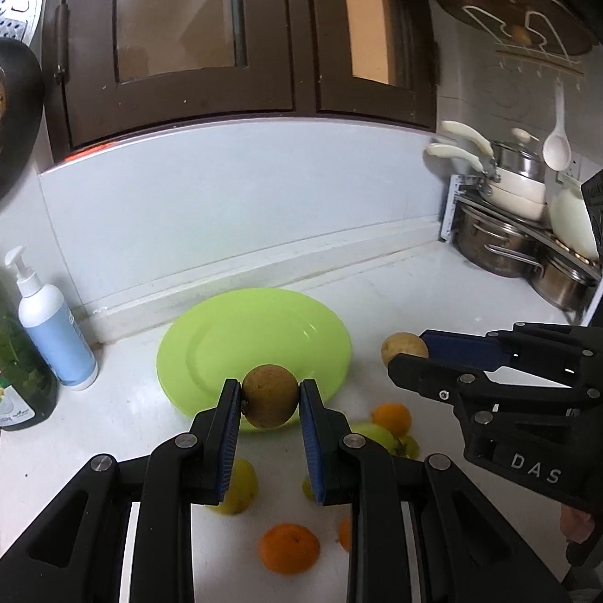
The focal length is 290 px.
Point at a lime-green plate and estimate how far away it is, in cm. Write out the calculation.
Location: (235, 331)
Edge pixels: (156, 358), (349, 339)
Size in pixels = √((349 - 156)² + (358 - 339)²) = 194 px
Physical size ≈ 22.0 cm
Depth = focal length · physical size / size in pixels = 290 · 22.0 / 194 = 32.9 cm
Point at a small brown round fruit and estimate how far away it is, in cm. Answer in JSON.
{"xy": [268, 386], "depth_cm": 11.1}
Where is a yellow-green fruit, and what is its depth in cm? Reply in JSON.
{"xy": [240, 495], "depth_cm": 17.1}
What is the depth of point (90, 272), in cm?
31.0
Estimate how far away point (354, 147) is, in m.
0.37
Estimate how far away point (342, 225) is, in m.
0.45
